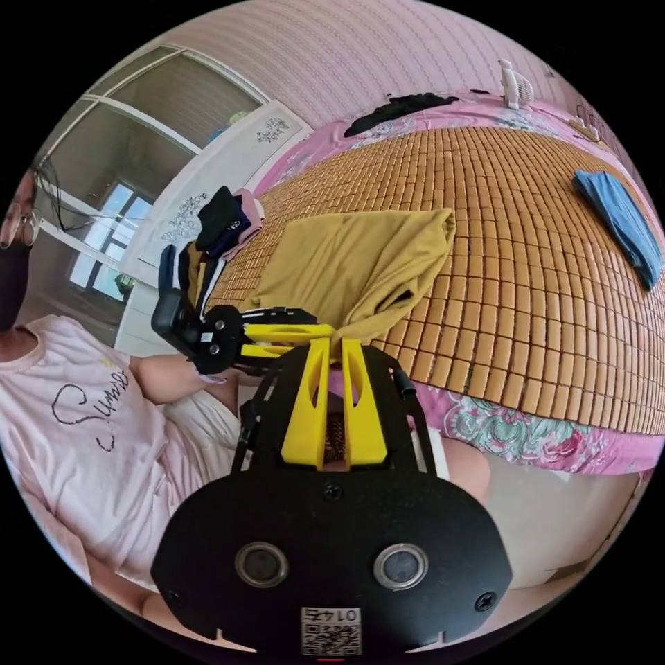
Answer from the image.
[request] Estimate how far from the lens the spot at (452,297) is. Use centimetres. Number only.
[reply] 25.0
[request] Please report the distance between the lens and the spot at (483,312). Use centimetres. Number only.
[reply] 21.9
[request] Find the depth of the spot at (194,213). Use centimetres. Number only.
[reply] 91.6
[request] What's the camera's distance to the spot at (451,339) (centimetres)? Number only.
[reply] 23.7
